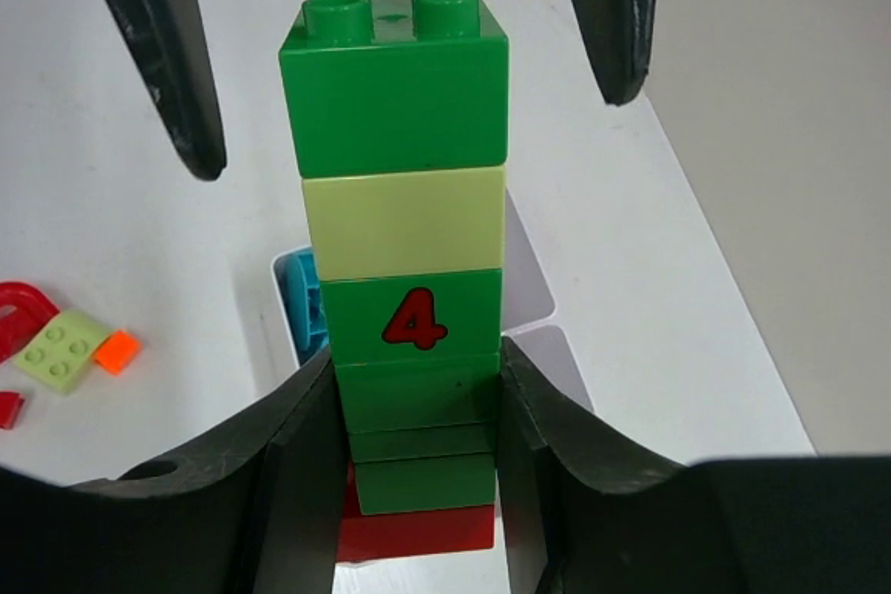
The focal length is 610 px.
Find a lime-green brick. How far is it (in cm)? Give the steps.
Location: (406, 222)
Endpoints: (310, 230), (503, 217)
Apparent size = √((503 − 310)² + (230 − 217)²) = 193 px
True size ≈ 3.2 cm
Depth = focal length × true size ÷ apparent size = 610 × 3.2 ÷ 193 = 10.1 cm
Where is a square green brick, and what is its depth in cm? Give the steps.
Location: (57, 358)
Endpoints: (40, 380), (83, 314)
Apparent size = √((83 − 40)² + (380 − 314)²) = 79 px
True size ≈ 4.6 cm
Depth = focal length × true size ÷ apparent size = 610 × 4.6 ÷ 79 = 35.5 cm
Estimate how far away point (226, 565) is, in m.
0.062
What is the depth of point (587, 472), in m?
0.070
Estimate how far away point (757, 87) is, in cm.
58.6
